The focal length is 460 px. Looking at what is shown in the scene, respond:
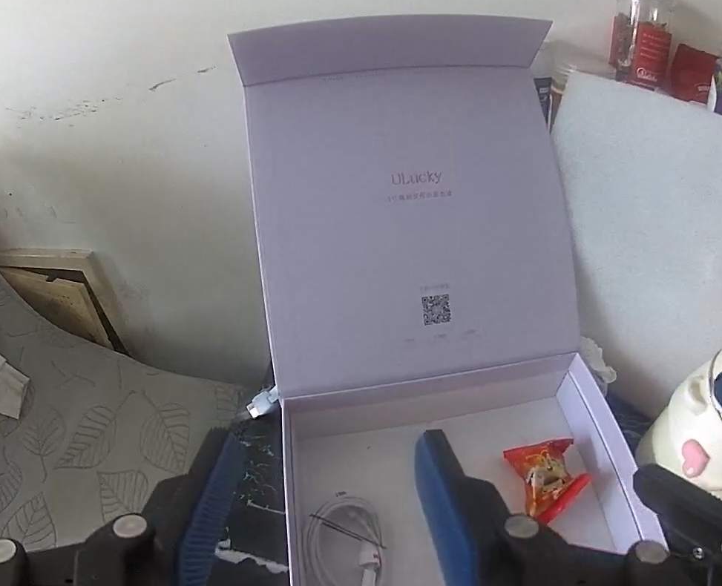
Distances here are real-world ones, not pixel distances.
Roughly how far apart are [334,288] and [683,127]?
0.276 meters

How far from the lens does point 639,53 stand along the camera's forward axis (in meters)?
0.315

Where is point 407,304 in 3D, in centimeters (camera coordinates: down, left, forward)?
(0.8, -3.1, 30.4)

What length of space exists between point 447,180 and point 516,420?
0.627 ft

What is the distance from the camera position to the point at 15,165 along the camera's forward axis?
59.7 centimetres

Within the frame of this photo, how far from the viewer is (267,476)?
0.315 m

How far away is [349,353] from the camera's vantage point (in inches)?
11.82

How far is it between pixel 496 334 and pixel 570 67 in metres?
0.237

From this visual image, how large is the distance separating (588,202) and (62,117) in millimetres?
668

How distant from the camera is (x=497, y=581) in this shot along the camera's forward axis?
2.68 inches

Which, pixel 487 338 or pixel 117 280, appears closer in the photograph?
pixel 487 338

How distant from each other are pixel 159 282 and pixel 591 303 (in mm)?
655

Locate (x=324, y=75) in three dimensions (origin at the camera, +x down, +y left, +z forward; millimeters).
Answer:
(-160, 24, 306)

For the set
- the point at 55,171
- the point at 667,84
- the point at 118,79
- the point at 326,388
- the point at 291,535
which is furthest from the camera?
the point at 55,171

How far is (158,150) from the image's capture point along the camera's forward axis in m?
0.549

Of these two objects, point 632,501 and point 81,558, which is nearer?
point 81,558

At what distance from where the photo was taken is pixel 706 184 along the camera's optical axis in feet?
0.792

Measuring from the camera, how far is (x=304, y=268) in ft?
0.984

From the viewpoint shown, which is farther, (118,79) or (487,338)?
(118,79)

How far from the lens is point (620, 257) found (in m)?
0.299

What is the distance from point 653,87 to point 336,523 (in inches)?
17.72

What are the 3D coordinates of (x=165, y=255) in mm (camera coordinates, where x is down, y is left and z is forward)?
(-62, 309, 677)

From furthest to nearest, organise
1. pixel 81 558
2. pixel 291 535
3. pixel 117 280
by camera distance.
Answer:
pixel 117 280 > pixel 291 535 > pixel 81 558
